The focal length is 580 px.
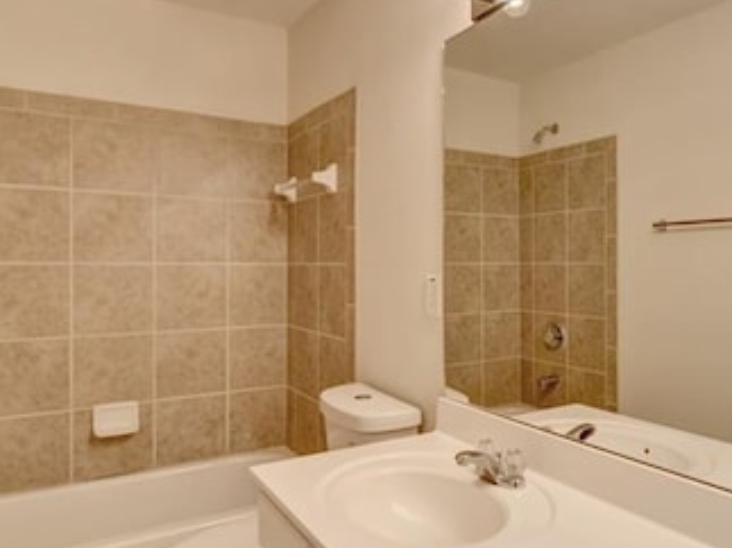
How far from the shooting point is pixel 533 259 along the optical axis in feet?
4.60

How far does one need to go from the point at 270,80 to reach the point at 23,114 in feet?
3.27

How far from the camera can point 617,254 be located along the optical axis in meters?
1.16

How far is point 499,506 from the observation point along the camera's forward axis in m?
1.17

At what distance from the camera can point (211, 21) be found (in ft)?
8.92

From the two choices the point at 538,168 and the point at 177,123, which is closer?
the point at 538,168

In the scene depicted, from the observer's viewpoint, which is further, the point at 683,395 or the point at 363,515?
the point at 363,515

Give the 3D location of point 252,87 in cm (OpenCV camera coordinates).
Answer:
(-51, -89, 281)

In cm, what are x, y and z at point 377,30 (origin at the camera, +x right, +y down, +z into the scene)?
(5, -87, 203)

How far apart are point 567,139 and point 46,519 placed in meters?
2.38

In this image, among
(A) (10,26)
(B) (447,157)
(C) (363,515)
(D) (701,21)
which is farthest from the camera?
(A) (10,26)

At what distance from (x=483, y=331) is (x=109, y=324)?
1706mm

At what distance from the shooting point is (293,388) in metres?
2.81

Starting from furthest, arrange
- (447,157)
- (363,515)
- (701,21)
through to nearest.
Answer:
1. (447,157)
2. (363,515)
3. (701,21)

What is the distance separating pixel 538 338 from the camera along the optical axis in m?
1.40

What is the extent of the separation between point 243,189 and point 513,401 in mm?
1797

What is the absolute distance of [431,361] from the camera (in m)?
1.72

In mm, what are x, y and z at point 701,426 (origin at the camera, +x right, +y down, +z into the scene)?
(616, 279, 992)

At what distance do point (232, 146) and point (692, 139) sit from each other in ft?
7.19

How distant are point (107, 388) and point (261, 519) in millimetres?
1428

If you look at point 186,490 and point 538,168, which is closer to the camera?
point 538,168

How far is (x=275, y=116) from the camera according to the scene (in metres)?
2.86

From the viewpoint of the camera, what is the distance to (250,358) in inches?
111
